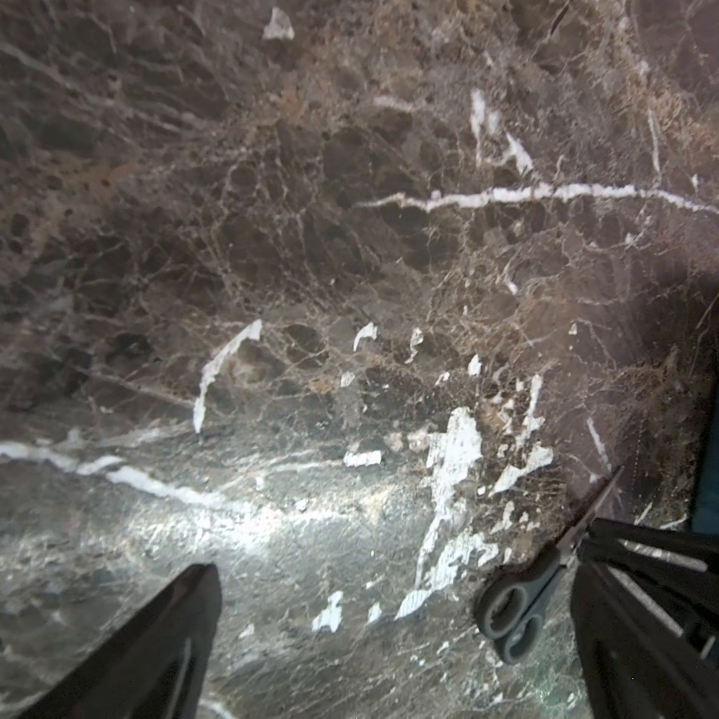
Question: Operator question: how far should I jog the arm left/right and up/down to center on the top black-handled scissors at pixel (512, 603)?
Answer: 0.070m to the right, then 0.139m down.

